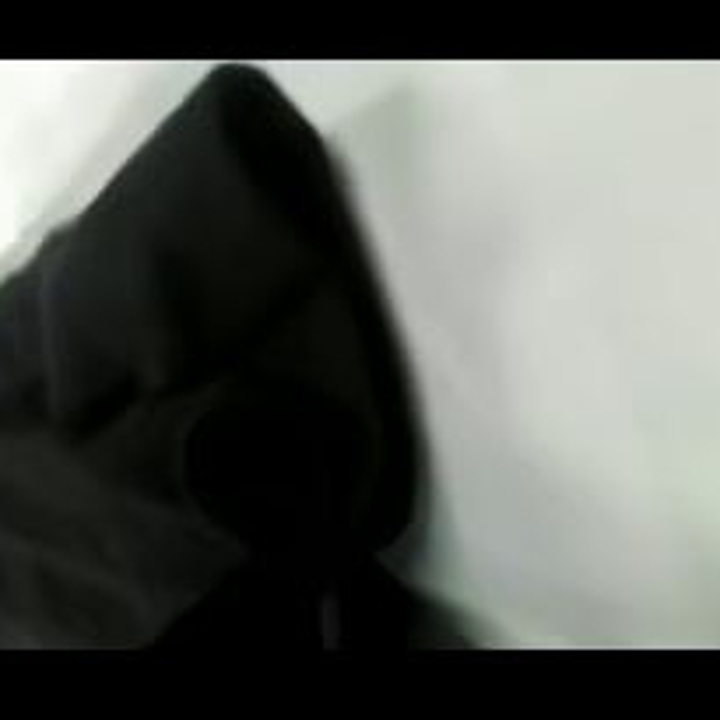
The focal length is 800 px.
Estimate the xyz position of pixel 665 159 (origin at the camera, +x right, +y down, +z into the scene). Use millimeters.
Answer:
(37, -24, 103)

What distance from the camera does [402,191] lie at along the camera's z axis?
0.13 meters

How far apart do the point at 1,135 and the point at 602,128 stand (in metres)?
0.18

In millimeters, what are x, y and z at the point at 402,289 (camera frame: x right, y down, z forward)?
(7, -12, 139)

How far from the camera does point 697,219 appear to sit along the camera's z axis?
0.10 metres

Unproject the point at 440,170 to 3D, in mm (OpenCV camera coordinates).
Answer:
(12, -29, 127)

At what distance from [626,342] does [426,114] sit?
4.5cm

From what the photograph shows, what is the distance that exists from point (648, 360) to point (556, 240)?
21 millimetres

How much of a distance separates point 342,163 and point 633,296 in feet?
0.18

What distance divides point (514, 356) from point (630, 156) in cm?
3.5

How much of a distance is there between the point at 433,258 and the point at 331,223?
0.02 m

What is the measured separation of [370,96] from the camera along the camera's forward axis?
0.429 ft

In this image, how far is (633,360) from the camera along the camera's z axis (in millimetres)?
114

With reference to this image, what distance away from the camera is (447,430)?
141 mm

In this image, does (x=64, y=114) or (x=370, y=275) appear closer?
(x=370, y=275)

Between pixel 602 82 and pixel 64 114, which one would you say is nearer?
pixel 602 82

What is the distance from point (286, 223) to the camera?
141 mm

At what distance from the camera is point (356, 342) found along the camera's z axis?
0.14m

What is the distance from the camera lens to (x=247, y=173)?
0.14 m

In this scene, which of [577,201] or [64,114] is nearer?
[577,201]

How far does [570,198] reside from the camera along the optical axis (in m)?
0.11
